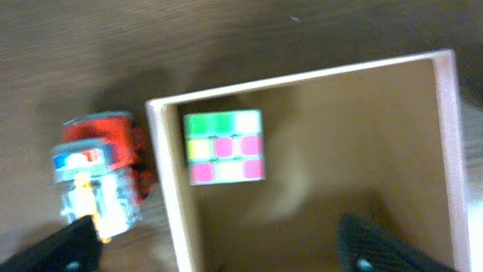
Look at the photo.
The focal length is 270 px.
> In the approach direction, what's the distance between the fingertips and the box near 362,136? Report lengths in inches.
Around 6.6 inches.
> In the approach direction, what's the distance between the fingertips and the colourful puzzle cube? Report lengths in inches.
Around 4.6 inches.
> Would you say the box near 362,136 is left or right of the gripper?
Right.
